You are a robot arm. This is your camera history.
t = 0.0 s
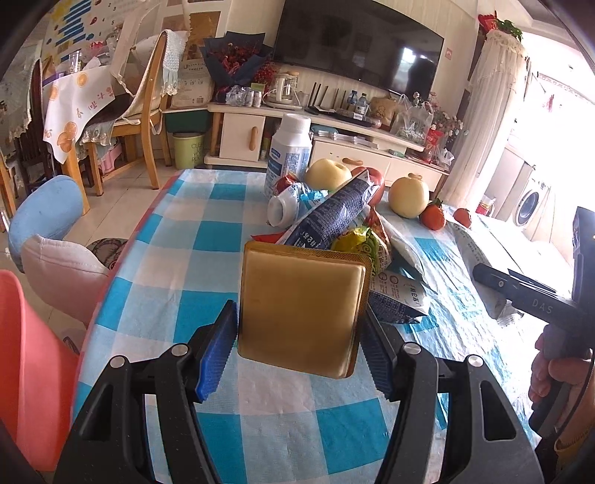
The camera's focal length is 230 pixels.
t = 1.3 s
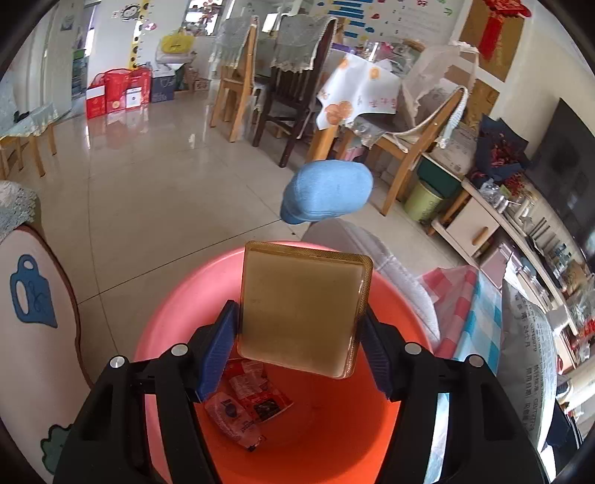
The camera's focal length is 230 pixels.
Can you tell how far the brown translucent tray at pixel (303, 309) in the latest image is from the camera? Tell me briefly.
Estimated at 3.9 inches.

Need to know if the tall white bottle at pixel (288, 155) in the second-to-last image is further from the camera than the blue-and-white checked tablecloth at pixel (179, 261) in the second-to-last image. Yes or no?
Yes.

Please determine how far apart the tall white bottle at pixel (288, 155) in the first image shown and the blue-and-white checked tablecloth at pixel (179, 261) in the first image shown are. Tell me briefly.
It comes to 7.6 inches.

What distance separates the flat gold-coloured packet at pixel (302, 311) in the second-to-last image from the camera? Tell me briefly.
Maybe 3.9 inches.

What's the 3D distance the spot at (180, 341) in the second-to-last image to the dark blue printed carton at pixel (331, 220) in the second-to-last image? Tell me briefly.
Roughly 6.6 inches.

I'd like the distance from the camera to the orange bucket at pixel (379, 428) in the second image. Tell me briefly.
The depth is 6.1 inches.

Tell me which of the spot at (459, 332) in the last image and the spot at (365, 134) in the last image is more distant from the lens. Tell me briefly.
The spot at (365, 134) in the last image is the farther one.

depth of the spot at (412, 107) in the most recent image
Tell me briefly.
Depth: 32.7 inches.

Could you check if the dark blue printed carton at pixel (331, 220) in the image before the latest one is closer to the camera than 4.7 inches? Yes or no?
No.

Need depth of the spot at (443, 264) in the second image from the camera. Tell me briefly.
Roughly 46.3 inches from the viewpoint.

